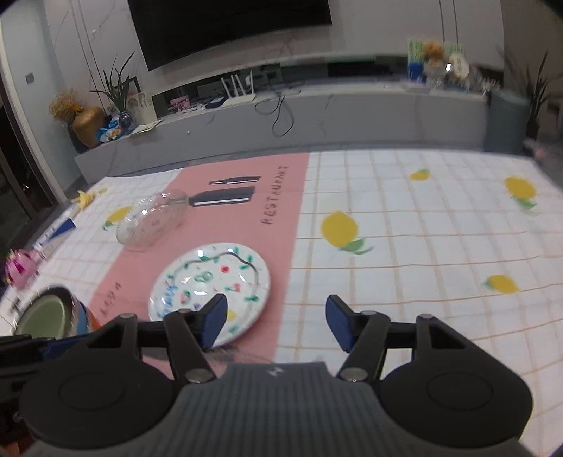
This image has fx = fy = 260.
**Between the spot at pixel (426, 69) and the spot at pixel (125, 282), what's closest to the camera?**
That's the spot at pixel (125, 282).

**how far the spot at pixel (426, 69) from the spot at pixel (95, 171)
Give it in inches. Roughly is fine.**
About 101 inches.

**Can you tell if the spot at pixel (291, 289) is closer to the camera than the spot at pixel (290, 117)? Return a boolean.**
True

